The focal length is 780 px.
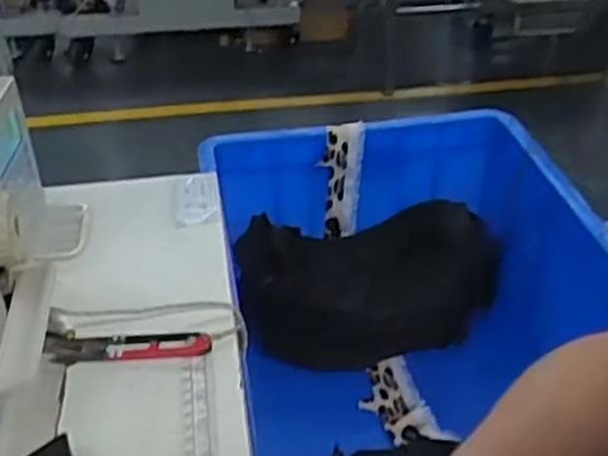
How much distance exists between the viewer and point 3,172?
47.7 centimetres

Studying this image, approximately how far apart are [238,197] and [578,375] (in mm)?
537

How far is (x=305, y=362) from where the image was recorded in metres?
0.85

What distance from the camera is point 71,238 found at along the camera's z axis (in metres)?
0.65

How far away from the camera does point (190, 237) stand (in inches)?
25.99

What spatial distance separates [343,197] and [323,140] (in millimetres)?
85

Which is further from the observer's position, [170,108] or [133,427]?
[170,108]

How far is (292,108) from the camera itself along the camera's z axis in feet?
9.64

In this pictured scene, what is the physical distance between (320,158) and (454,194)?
0.653ft

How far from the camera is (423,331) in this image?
0.86 meters

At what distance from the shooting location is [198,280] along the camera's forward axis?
688mm

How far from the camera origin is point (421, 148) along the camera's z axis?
3.173ft

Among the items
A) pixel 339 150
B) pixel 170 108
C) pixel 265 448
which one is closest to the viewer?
pixel 265 448

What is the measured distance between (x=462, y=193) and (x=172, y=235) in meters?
0.48

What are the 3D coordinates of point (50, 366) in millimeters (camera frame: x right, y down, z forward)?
(-169, 92, 523)

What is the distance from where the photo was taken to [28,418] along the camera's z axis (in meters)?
0.48

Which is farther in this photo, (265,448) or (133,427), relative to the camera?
(265,448)

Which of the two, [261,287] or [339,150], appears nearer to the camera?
[261,287]

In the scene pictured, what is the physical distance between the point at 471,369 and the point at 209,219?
35.8 centimetres

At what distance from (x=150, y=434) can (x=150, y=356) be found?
0.06 metres

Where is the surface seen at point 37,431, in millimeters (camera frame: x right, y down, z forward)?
(-163, 124, 481)

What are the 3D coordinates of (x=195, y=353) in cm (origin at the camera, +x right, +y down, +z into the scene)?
(-7.3, 8.4, 52.3)

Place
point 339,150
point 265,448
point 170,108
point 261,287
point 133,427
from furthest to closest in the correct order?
point 170,108, point 339,150, point 261,287, point 265,448, point 133,427
